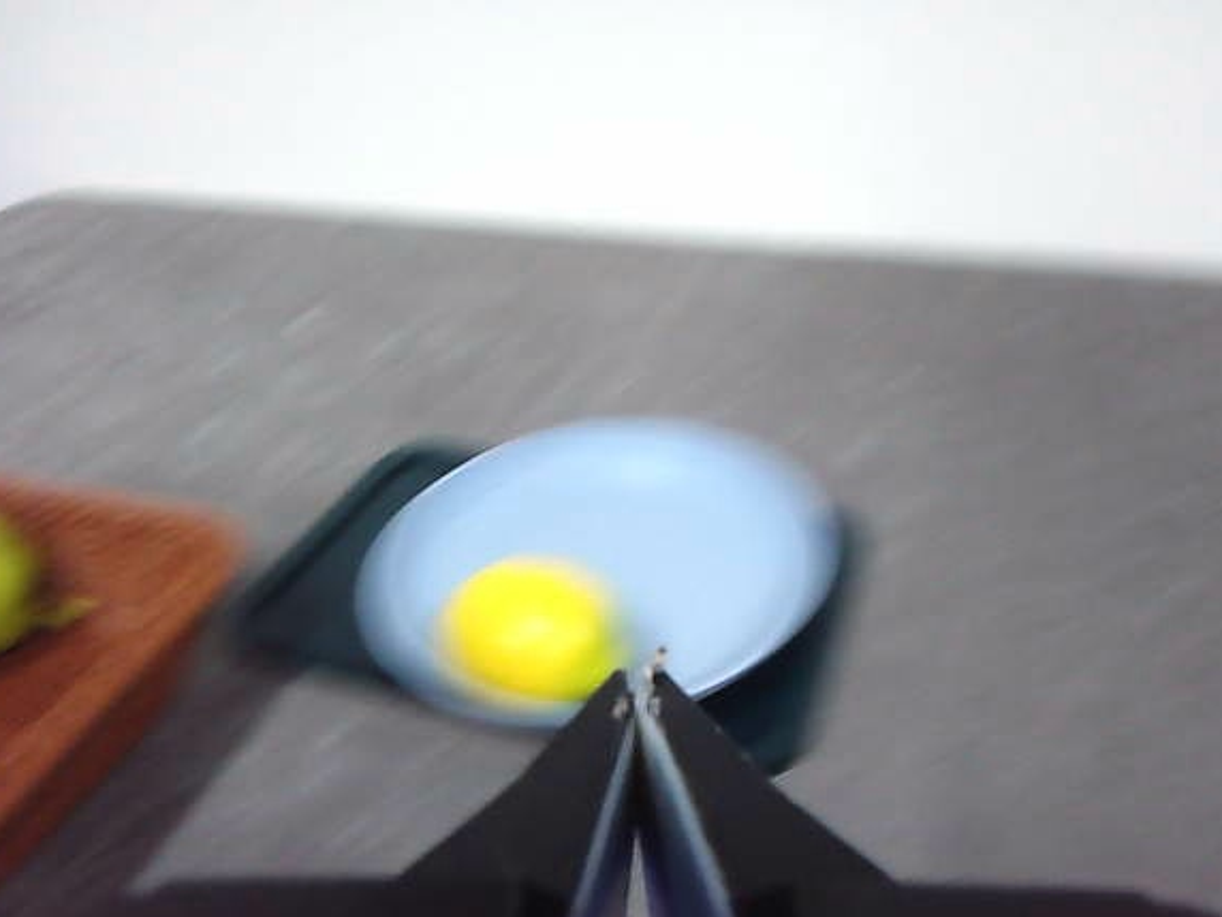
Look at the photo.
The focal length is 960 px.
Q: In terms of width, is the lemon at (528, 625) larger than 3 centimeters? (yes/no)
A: yes
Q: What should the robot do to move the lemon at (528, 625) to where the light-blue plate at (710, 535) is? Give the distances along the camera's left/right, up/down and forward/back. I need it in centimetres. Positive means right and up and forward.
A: (8, 3, 10)
